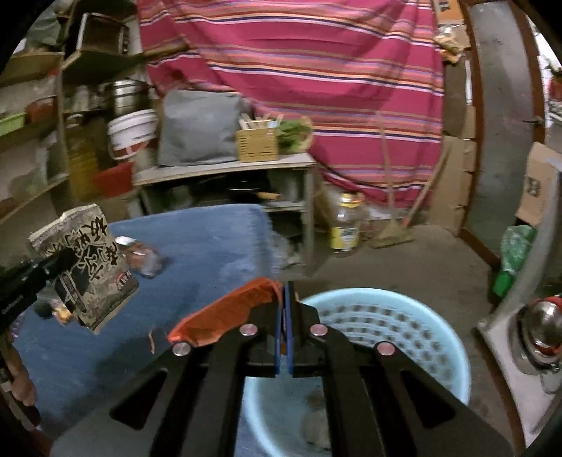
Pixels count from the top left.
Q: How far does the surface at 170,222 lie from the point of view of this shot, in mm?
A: 488mm, roughly.
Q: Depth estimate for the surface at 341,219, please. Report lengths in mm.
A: I'd say 1114mm.
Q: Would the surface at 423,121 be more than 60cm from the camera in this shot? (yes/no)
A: Yes.
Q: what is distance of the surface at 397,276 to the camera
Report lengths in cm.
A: About 100.0cm.
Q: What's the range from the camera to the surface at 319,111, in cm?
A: Approximately 106.3cm.
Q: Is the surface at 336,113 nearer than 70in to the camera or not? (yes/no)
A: Yes.
